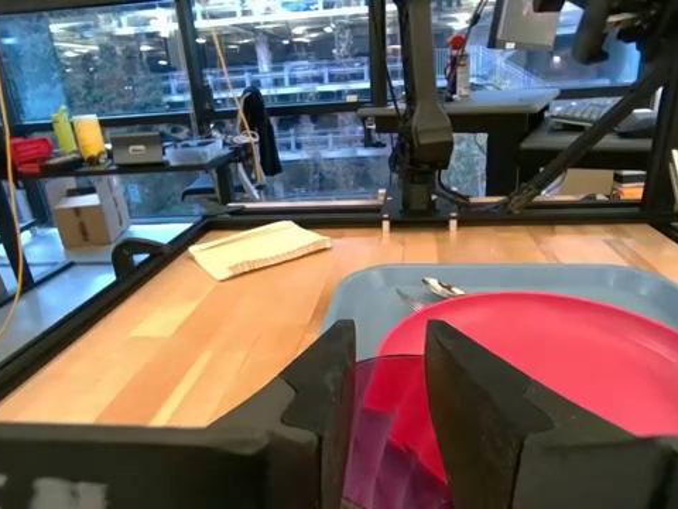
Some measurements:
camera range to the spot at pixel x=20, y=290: 2.49 meters
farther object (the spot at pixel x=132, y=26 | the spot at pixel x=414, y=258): the spot at pixel x=132, y=26
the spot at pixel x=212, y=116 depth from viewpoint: 3.33 meters
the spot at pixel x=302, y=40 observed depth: 3.10 meters
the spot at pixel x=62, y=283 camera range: 2.83 meters
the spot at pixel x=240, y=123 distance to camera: 2.77 meters
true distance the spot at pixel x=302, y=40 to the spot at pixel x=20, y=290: 2.30 meters
